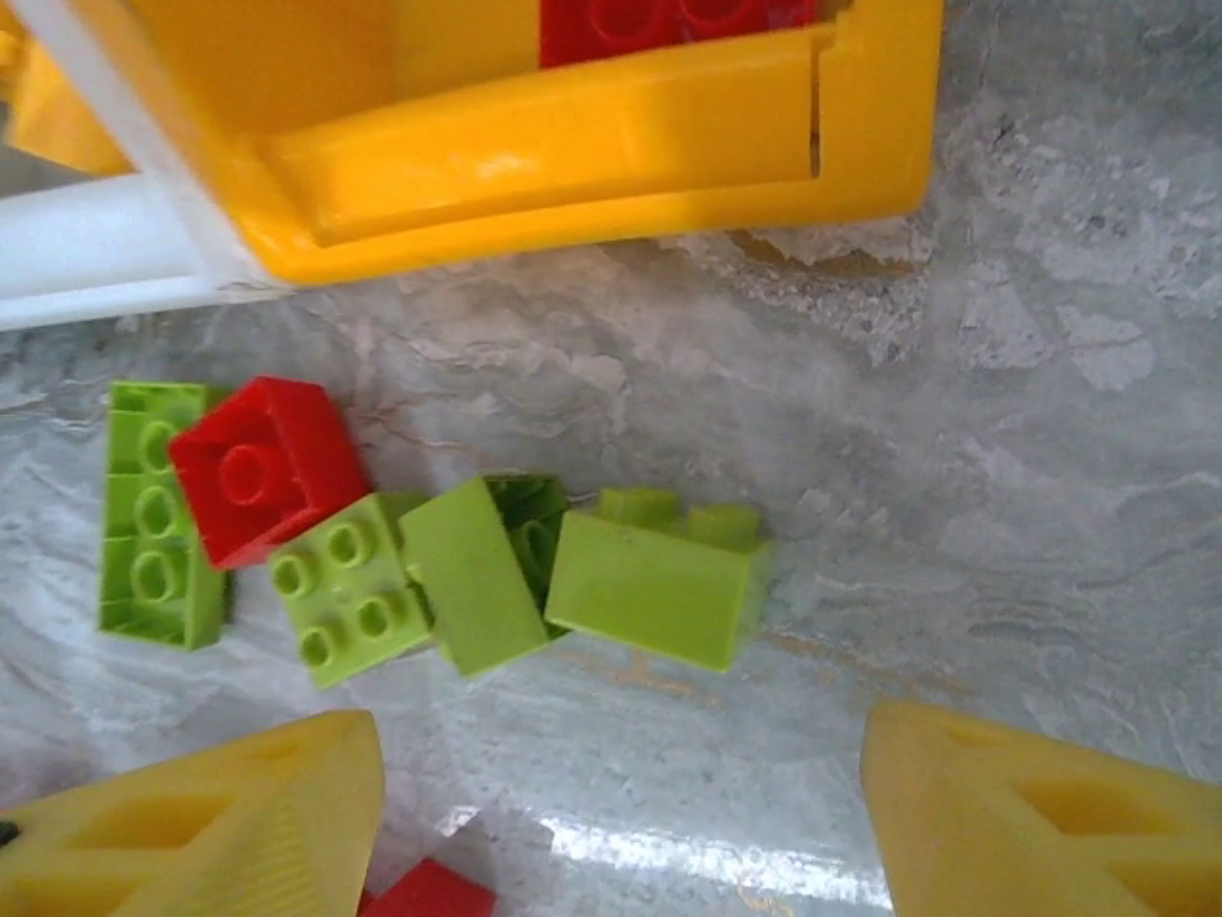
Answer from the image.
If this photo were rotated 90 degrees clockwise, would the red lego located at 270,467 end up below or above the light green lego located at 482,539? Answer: Above
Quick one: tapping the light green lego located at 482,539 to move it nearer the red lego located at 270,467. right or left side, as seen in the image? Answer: Right
